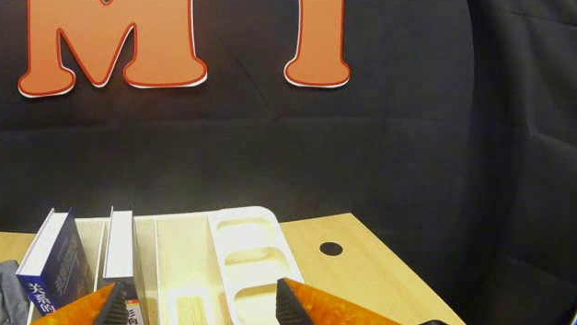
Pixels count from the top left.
distance from camera to the spot at (314, 16): 20 in
distance from camera to the spot at (218, 142): 21 in
distance from camera to the spot at (192, 296): 18 in
distance from camera to the spot at (237, 36): 19 in
distance from camera to the spot at (81, 97): 16 in
